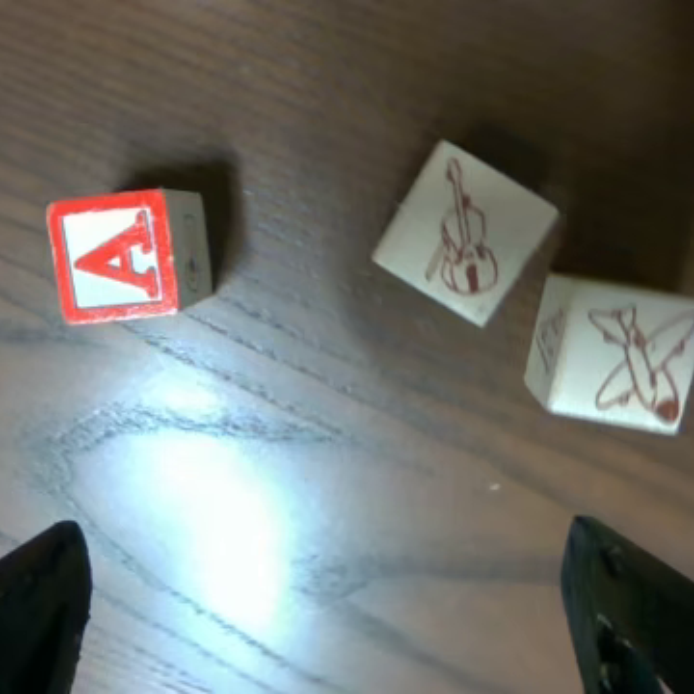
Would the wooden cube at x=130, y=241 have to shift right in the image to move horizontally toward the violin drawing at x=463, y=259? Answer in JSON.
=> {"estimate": "yes"}
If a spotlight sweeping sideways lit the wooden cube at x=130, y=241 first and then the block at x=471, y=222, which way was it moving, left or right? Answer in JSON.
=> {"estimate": "right"}
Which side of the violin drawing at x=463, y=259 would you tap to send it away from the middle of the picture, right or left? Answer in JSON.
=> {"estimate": "left"}
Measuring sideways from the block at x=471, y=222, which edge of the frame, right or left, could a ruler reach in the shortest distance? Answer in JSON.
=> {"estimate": "right"}
